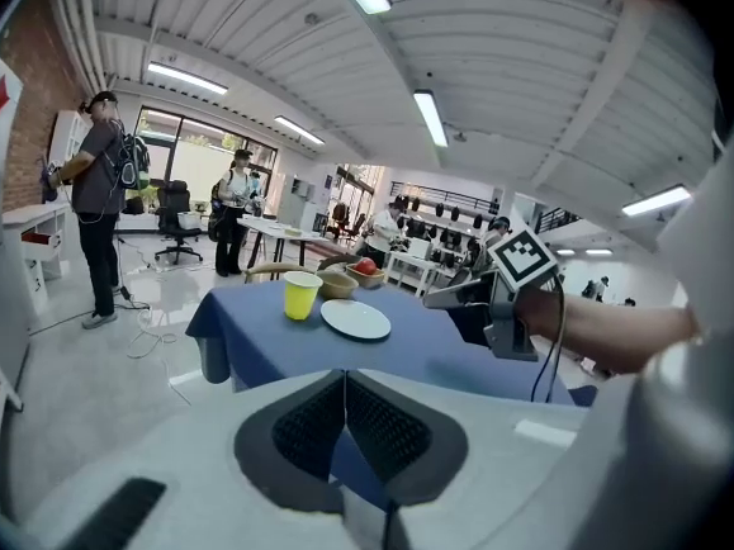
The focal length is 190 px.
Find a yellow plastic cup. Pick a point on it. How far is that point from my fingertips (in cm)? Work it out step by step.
Where the fingertips would meet: pixel (357, 366), depth ≈ 11.0 cm
Yellow plastic cup: pixel (301, 293), depth ≈ 33.3 cm
Ahead = object depth − fingertip depth = 33.3 − 11.0 = 22.3 cm
Right of the fingertips ≈ -8.5 cm
Down from the fingertips ≈ -2.6 cm
Straight-line distance = √(ahead² + right² + down²) = √(22.3² + (-8.5)² + (-2.6)²) = 24.0 cm
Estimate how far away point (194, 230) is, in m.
2.249
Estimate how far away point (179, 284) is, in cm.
170.5
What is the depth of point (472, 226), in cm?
304.7
